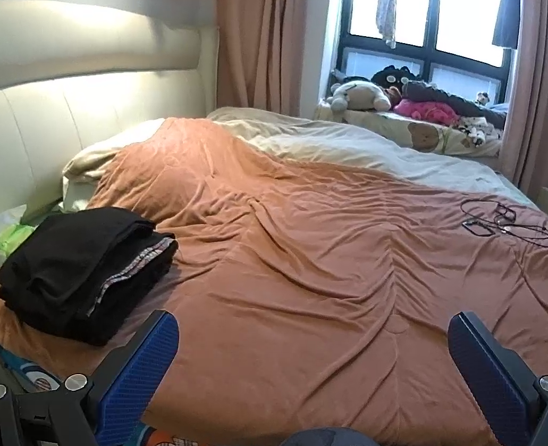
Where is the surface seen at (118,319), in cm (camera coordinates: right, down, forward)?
(-23.4, 14.2, 43.8)

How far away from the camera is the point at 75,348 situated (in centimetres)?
38.7

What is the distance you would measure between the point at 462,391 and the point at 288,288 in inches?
14.08

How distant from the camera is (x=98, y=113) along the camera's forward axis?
37.97 inches

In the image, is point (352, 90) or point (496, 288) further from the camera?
point (352, 90)

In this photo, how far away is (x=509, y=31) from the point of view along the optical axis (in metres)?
1.572

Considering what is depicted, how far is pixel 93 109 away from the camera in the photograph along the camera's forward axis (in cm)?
94.2

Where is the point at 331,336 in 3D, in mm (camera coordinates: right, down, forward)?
(89, 180, 493)

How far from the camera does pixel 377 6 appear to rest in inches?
68.88

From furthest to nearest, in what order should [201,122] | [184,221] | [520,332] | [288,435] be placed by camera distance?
[201,122] → [184,221] → [520,332] → [288,435]

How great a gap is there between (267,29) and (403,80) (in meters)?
1.145

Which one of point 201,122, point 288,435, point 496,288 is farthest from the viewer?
point 201,122

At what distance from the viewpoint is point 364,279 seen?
25.56 inches

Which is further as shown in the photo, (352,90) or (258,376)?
(352,90)

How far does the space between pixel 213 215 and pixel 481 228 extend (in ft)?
2.621

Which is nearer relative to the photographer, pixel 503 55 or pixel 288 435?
pixel 288 435

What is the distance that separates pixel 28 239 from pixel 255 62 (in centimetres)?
159.0

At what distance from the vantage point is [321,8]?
161.4 centimetres

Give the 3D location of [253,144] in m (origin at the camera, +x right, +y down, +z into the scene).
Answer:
(-0.086, -0.313, 1.295)

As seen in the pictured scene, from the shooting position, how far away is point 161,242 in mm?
565

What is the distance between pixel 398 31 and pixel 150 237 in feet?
8.442

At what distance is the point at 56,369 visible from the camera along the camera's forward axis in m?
0.377

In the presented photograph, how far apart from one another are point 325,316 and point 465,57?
8.779 feet
